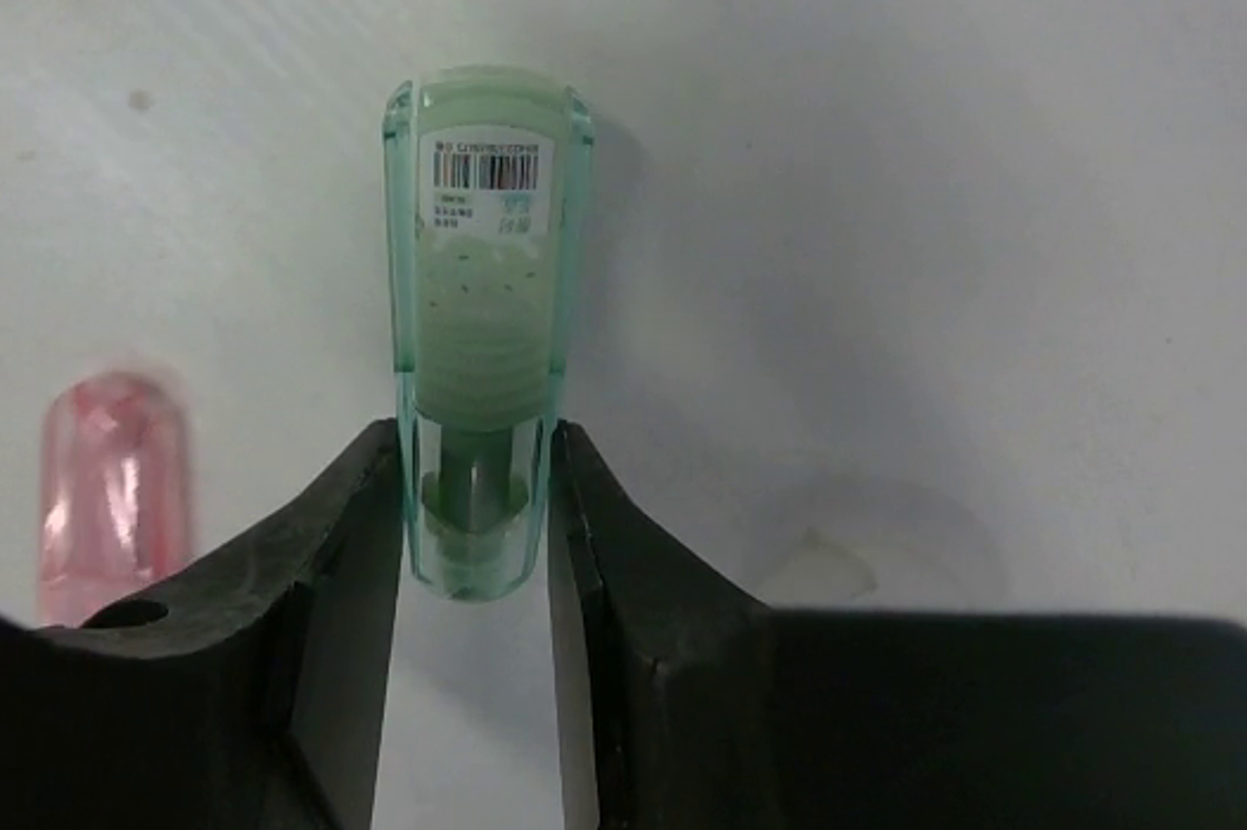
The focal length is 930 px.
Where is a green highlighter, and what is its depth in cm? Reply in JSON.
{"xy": [487, 273], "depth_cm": 12.2}
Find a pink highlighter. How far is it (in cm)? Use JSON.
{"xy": [105, 489], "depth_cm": 17.3}
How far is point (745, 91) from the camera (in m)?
0.142
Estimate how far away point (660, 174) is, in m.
0.148
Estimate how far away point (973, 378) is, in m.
0.158
